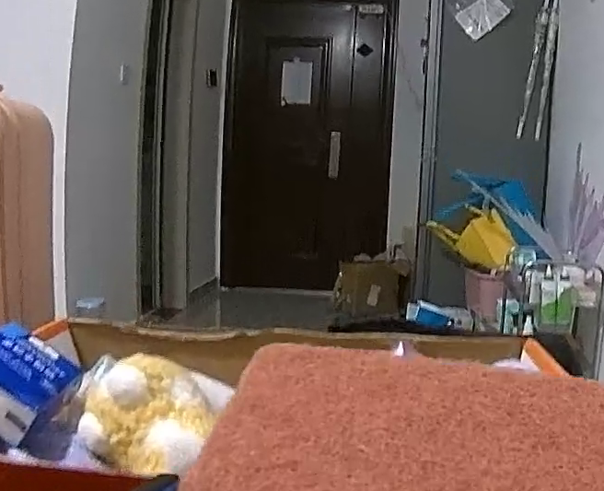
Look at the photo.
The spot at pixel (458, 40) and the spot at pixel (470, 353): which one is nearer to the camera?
The spot at pixel (470, 353)
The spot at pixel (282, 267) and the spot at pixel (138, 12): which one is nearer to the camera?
The spot at pixel (138, 12)
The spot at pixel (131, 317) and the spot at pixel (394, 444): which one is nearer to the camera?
The spot at pixel (394, 444)
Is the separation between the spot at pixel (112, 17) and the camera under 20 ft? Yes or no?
Yes
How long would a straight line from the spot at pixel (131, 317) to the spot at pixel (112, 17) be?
5.0 ft
